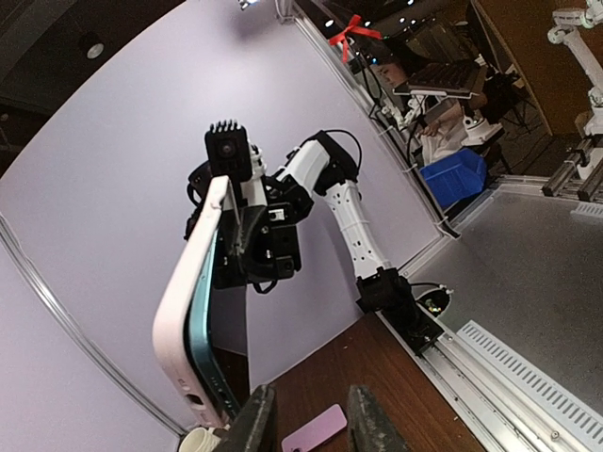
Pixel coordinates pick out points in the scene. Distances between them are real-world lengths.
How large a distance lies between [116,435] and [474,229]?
3.628ft

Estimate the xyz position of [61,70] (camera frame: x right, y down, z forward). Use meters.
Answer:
(-2.048, -1.364, 1.812)

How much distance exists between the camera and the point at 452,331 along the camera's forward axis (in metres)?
0.526

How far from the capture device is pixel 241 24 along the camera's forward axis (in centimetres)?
66.4

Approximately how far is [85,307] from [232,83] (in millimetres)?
745

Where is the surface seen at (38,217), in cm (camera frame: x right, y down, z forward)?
(-78.7, -5.1, 68.4)

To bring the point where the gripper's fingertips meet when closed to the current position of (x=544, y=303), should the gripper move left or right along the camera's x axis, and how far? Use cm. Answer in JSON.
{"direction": "right", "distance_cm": 38.7}

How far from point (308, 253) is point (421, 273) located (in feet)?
0.948

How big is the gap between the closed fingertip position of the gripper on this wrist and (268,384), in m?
0.772

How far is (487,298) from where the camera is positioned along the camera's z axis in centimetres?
53.2

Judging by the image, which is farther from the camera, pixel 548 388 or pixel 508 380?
pixel 508 380

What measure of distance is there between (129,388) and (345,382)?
67.1 centimetres

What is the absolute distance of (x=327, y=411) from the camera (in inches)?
21.82

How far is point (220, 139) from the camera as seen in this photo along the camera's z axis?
0.798ft

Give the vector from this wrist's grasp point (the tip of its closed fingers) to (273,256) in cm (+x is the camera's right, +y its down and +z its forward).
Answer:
(-3.3, -3.5, 18.1)

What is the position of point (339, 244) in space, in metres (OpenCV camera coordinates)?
(0.072, 0.021, 0.777)

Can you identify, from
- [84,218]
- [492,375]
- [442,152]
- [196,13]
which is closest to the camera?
[492,375]

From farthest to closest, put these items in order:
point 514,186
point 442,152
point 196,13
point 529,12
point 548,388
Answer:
point 529,12 > point 442,152 > point 514,186 > point 196,13 > point 548,388

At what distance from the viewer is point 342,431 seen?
49.1cm

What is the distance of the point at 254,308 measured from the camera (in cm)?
78.8

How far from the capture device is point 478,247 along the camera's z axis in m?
0.681

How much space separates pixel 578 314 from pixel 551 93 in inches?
110.87

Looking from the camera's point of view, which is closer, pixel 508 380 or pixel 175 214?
pixel 508 380

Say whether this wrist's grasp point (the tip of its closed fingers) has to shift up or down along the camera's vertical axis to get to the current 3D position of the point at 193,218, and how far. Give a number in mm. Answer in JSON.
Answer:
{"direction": "up", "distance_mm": 68}

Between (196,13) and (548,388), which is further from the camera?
(196,13)

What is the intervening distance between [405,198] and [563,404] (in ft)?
2.025

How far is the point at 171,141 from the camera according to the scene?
27.66 inches
